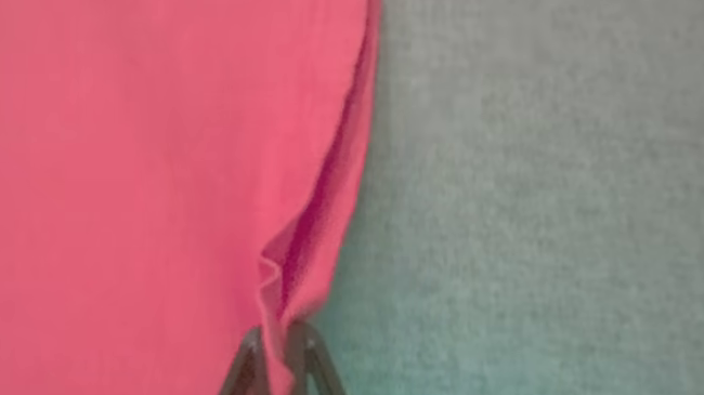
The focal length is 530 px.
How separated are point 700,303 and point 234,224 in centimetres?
11.4

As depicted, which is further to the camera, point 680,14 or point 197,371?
point 680,14

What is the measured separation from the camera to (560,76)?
17.3 cm

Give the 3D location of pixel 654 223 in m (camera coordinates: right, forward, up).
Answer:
(0.076, 0.148, -0.007)

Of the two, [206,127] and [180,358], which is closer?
[180,358]

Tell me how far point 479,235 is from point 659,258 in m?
0.044

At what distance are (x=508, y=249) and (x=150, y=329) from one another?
8.9 centimetres

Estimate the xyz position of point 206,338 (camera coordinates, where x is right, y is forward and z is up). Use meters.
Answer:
(-0.031, 0.110, -0.030)

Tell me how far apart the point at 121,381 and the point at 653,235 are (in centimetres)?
13.5

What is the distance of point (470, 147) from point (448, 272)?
38 millimetres

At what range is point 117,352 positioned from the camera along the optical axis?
0.110m

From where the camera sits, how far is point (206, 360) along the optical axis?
0.352 ft

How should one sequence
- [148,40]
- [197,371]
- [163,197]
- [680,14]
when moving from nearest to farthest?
[197,371] < [163,197] < [148,40] < [680,14]

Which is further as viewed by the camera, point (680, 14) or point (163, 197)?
point (680, 14)

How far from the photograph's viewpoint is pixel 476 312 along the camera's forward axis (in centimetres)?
13.0

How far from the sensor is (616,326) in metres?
0.132

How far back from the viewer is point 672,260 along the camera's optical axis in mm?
143

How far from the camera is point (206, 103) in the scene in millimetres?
146

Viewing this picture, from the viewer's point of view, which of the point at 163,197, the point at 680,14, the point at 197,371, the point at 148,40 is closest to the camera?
the point at 197,371

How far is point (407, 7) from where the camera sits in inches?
7.28

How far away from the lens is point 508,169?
0.502ft

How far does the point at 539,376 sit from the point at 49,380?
0.368 ft

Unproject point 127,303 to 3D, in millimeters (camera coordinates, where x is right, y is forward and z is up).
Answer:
(-51, 115, -24)
